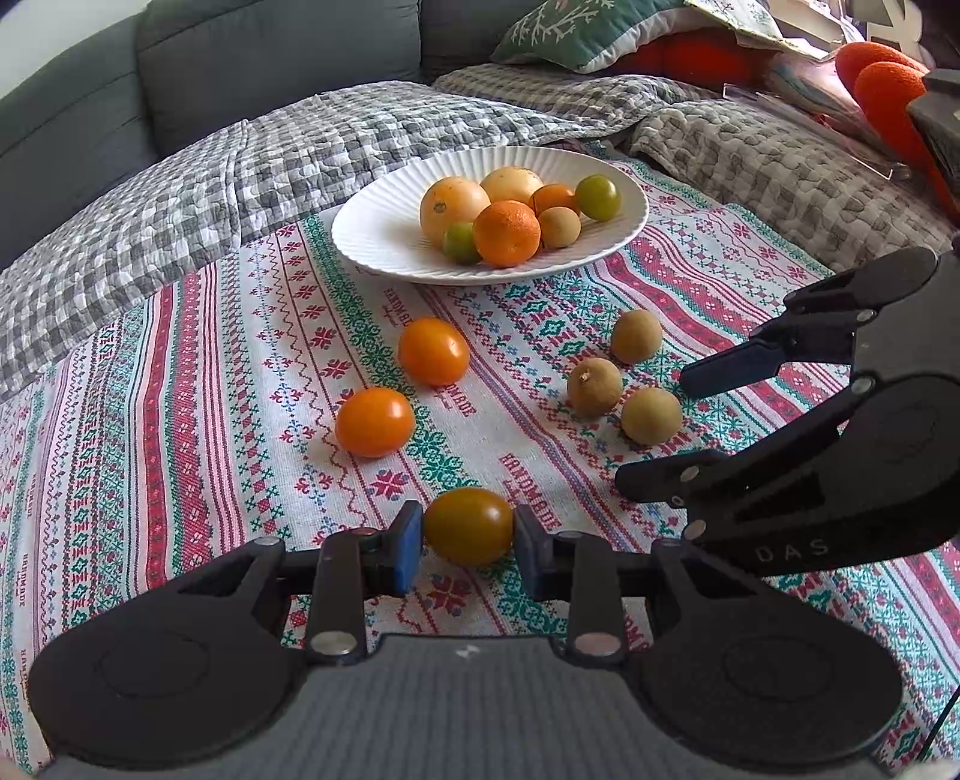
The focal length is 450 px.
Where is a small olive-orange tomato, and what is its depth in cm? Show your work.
Pixel: (468, 525)
Endpoints: (468, 487), (468, 567)
Span in pixels = 567 − 487 = 80 px
True span ≈ 2.7 cm
Depth = focal length × true span / span in pixels = 450 × 2.7 / 80 = 15.2 cm
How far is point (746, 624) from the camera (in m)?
0.06
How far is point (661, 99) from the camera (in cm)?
41.8
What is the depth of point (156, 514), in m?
0.19
